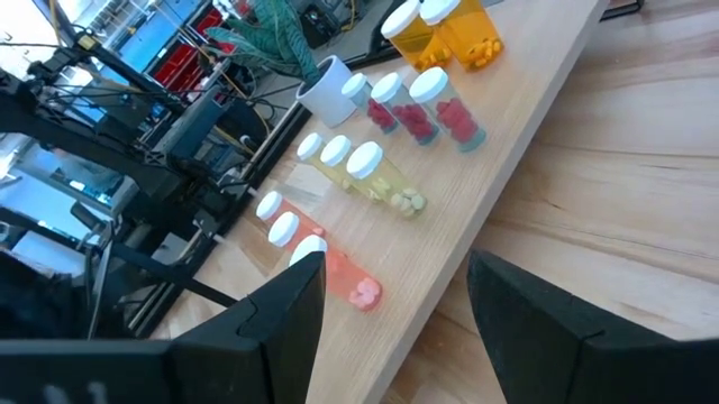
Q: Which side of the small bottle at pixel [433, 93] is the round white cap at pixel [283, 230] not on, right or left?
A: Right.
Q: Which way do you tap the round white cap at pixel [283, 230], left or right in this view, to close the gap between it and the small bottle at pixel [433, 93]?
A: Right.
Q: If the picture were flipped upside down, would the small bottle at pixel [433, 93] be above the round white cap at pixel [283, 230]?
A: No.
